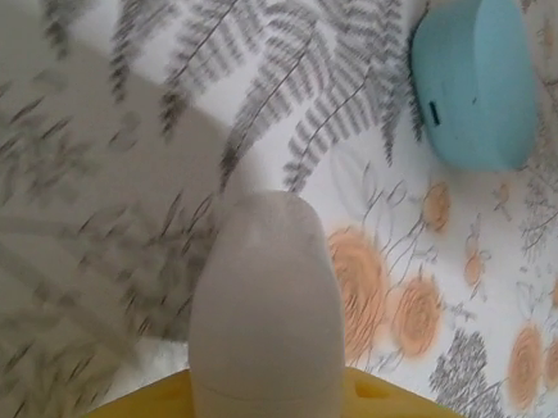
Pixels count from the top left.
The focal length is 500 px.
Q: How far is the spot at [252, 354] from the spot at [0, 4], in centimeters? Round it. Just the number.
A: 7
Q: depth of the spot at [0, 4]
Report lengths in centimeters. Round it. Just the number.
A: 8
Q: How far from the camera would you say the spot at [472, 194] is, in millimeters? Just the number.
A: 201
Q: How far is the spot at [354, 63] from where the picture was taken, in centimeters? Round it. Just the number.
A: 15
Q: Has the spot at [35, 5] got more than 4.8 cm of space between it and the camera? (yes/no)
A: yes
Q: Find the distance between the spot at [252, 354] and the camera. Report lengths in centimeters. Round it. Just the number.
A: 6
